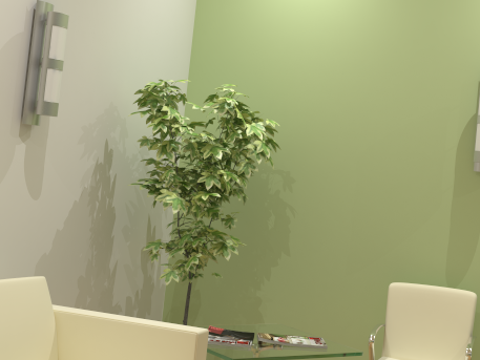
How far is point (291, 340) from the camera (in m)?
4.52
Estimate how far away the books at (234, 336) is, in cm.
444.7
